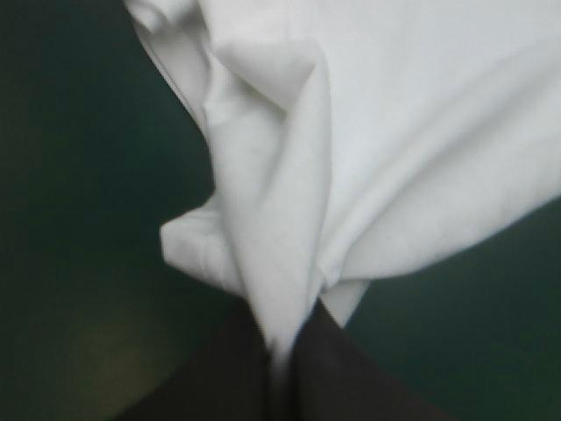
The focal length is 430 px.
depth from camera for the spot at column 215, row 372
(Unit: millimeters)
Looks like 71 millimeters.

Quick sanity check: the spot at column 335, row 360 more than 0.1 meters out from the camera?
No

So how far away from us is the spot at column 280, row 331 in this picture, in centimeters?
Its depth is about 9.2 centimeters.

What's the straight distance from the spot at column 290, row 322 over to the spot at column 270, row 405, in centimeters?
The distance is about 1.8 centimeters.

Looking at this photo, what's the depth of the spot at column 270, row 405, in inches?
Maybe 3.6 inches.

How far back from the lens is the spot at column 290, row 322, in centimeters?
9.0 centimeters, roughly.

